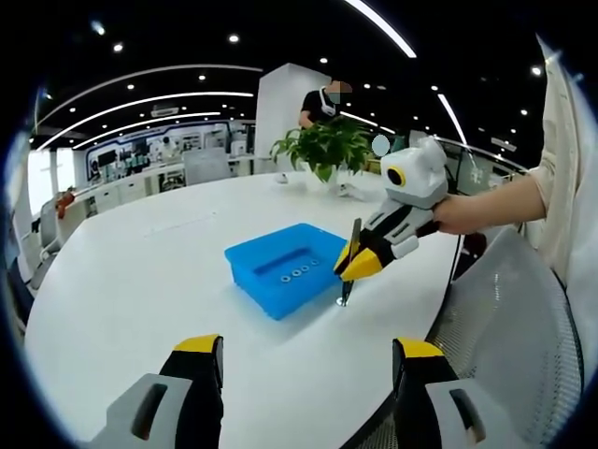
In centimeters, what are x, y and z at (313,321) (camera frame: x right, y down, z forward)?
(0.4, 9.6, 23.3)

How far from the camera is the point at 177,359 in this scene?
65 mm

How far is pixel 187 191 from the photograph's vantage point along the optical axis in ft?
2.627

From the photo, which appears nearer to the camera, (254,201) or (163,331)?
(163,331)

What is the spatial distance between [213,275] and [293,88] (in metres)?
3.154

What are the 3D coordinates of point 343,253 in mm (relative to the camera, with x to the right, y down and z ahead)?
(41, 11, 245)

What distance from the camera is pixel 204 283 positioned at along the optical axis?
0.896 feet

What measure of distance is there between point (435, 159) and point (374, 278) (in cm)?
21.5

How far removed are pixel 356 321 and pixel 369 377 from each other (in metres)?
0.081

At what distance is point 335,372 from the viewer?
17.1 centimetres

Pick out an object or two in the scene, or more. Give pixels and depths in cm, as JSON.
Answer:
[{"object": "container", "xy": [281, 267], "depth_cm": 32.5}, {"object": "potted plant", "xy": [326, 151], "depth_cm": 60.7}]

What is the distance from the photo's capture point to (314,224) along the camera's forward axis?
20.01 inches

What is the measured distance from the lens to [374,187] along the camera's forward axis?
106.1 centimetres

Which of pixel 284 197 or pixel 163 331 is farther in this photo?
pixel 284 197

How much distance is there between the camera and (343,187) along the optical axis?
77.7 centimetres

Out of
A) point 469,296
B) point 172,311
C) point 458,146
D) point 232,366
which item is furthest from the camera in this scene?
point 458,146

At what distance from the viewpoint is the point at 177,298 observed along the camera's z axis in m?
0.235

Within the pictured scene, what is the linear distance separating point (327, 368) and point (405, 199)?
21.4cm
